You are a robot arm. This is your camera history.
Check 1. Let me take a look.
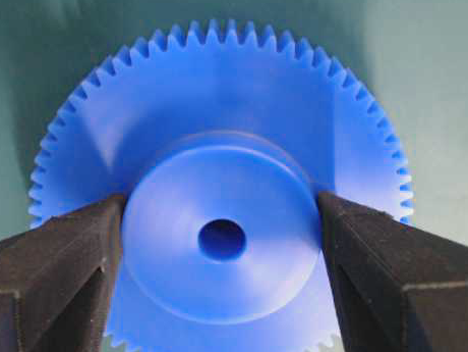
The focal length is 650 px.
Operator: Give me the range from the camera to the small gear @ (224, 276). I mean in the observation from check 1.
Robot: The camera is 169 mm from the small gear @ (224, 276).
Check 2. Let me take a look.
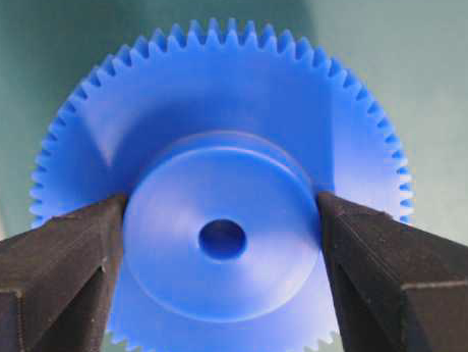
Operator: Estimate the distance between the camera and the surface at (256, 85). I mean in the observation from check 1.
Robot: Depth: 160 mm.
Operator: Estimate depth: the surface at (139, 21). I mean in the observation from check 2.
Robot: Depth: 217 mm.
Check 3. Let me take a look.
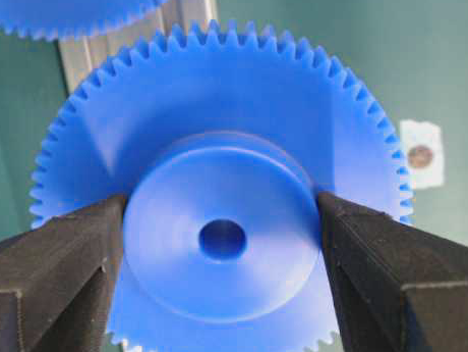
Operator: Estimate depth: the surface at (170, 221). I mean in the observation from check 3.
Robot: Close to 155 mm.
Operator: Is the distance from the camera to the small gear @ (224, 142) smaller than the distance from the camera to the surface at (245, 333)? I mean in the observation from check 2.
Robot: yep
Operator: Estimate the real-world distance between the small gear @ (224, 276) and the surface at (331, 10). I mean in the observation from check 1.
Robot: Estimated: 74 mm.
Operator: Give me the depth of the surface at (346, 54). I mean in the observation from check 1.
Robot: 173 mm, roughly.
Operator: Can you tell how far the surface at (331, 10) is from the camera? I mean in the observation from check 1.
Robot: The depth is 168 mm.
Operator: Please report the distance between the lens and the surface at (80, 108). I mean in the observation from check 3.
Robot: Estimated at 161 mm.
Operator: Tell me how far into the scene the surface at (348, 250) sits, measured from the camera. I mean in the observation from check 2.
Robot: Approximately 133 mm.
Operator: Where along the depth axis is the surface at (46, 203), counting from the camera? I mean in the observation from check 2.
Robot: Roughly 171 mm from the viewpoint.
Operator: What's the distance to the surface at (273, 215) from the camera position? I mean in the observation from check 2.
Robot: I'd estimate 158 mm.
